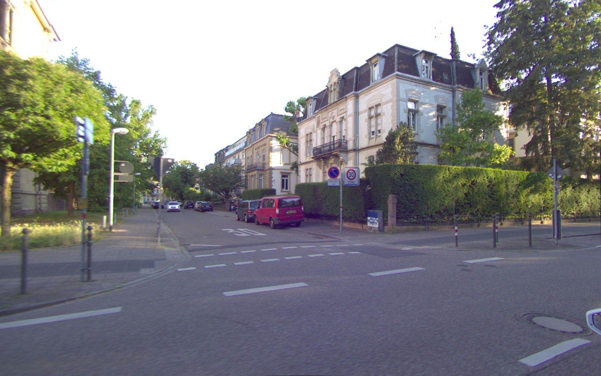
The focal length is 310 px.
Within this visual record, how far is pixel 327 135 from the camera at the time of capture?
30.3m

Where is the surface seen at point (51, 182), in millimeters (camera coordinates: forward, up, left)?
(23244, 563, 18931)

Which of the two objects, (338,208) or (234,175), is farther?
(234,175)

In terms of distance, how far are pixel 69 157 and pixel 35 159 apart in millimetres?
1077

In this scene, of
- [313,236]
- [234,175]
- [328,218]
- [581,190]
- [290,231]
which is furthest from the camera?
[234,175]

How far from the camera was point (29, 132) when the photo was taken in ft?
31.5

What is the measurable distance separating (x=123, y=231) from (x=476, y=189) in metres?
19.1

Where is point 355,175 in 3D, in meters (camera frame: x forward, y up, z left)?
(15.53, 0.71, -2.64)

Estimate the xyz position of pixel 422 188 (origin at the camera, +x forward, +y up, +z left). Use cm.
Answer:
(1546, 8, -598)

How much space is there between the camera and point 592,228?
15.7m

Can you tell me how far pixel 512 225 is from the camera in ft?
57.0

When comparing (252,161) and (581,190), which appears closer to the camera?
(581,190)

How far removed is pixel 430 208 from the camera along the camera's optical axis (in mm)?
15789

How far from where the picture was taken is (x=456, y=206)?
16737mm

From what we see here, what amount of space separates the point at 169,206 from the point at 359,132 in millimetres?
31505

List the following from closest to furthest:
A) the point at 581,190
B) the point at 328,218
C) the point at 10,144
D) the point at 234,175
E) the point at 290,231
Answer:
the point at 10,144 → the point at 290,231 → the point at 328,218 → the point at 581,190 → the point at 234,175

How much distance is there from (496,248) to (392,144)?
9228mm

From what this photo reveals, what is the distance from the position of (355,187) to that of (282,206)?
528 centimetres

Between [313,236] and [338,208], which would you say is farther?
[338,208]

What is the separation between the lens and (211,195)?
67124 millimetres

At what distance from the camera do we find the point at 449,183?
1658 cm

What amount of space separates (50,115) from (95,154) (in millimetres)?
12786

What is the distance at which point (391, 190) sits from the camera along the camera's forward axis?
14.8 meters
